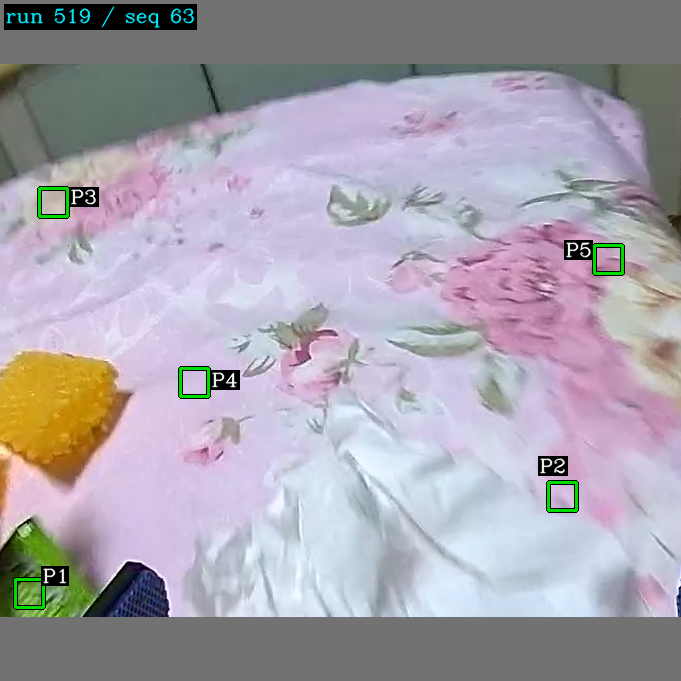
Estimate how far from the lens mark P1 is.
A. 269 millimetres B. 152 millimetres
B. 152 millimetres
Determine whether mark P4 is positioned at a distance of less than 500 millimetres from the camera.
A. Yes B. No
A. Yes
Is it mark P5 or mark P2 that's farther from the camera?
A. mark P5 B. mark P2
A. mark P5
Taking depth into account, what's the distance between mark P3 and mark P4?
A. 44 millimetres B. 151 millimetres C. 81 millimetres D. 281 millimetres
D. 281 millimetres
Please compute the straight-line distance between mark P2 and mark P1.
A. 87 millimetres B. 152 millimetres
B. 152 millimetres
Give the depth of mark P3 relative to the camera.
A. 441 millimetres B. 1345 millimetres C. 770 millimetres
A. 441 millimetres
